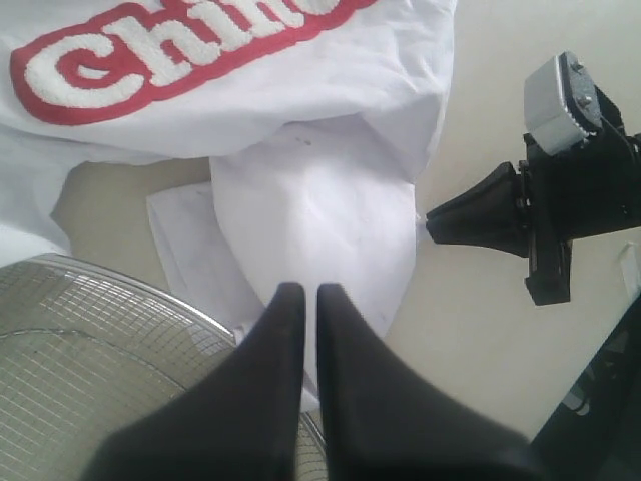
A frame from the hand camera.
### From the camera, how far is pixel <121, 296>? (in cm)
28.4 cm.

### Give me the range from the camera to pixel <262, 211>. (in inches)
12.9 in.

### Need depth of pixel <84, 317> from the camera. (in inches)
11.9 in.

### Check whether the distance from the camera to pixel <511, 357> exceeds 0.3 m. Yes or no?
Yes.

